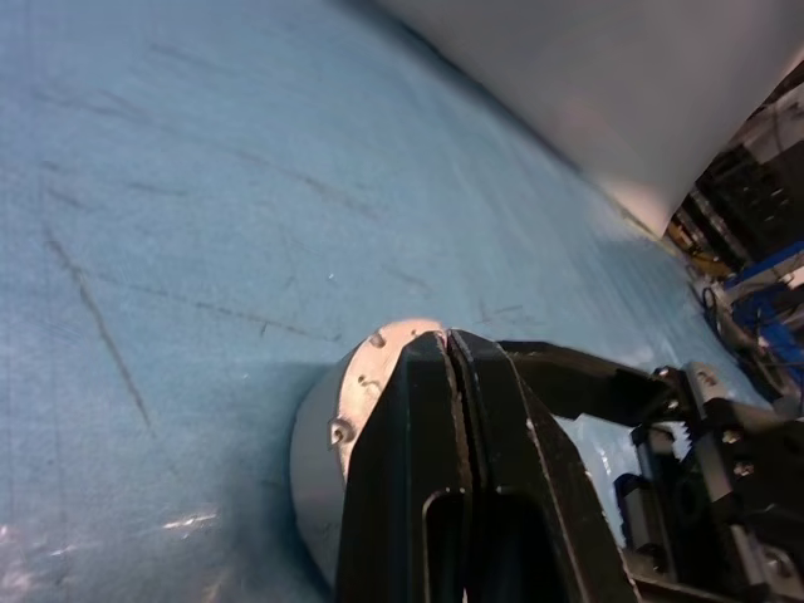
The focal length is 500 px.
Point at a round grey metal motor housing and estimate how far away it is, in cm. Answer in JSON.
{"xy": [333, 413], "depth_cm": 13.5}
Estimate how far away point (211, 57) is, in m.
0.24
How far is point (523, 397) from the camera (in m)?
0.07
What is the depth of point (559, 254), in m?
0.47
